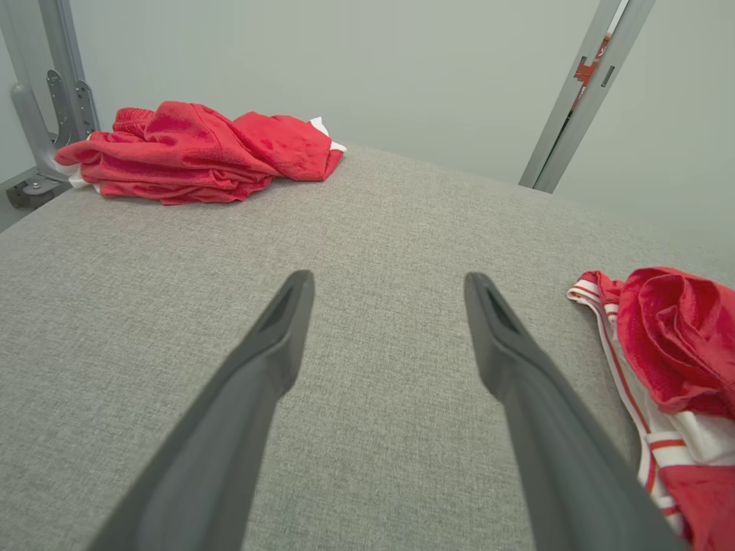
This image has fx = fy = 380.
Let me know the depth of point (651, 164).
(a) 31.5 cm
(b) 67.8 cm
(b) 67.8 cm

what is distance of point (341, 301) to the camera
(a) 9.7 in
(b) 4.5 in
(a) 9.7 in

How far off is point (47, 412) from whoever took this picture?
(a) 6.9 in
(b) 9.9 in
(a) 6.9 in

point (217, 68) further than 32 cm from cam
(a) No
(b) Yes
(b) Yes

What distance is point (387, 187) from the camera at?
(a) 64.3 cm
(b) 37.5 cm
(b) 37.5 cm

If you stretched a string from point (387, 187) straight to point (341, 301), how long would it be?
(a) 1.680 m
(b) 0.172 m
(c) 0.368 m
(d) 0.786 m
(b) 0.172 m

